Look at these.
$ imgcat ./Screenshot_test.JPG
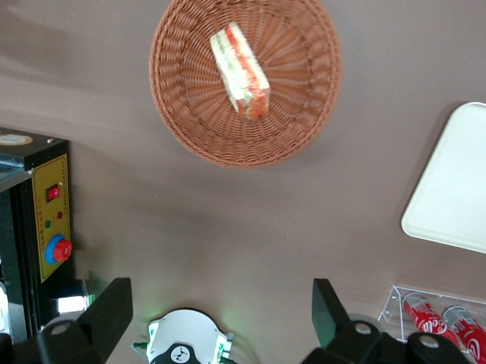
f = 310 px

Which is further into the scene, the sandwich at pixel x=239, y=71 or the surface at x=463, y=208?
The surface at x=463, y=208.
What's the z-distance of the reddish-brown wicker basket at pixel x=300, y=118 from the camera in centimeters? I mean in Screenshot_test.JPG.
52.1 centimetres.
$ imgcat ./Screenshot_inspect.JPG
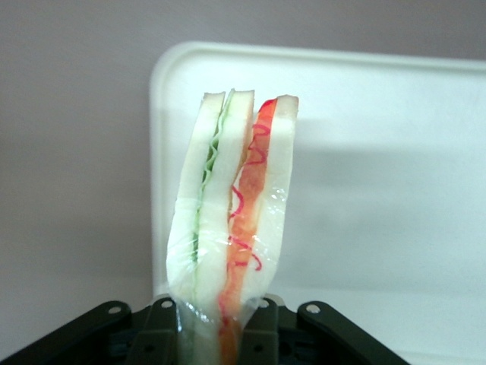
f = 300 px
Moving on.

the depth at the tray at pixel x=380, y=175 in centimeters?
22.8 centimetres.
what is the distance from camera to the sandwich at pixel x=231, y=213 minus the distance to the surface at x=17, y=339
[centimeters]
-18.4 centimetres.
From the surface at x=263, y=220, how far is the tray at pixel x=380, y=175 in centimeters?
15.7 centimetres.
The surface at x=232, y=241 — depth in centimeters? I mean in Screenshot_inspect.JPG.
10.6 centimetres.
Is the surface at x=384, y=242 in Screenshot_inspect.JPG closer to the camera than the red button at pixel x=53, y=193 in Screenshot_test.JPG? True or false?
True.
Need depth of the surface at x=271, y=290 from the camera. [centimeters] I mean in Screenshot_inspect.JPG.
26.1 centimetres.
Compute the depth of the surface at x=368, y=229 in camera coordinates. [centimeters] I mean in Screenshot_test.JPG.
60.7 centimetres.
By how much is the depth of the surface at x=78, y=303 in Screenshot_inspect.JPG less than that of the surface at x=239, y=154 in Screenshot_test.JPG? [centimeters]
25.5 centimetres.
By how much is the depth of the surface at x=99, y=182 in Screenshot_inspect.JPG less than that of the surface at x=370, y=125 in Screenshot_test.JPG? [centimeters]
29.2 centimetres.
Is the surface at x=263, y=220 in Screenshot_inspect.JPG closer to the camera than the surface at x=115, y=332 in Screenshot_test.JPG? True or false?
True.
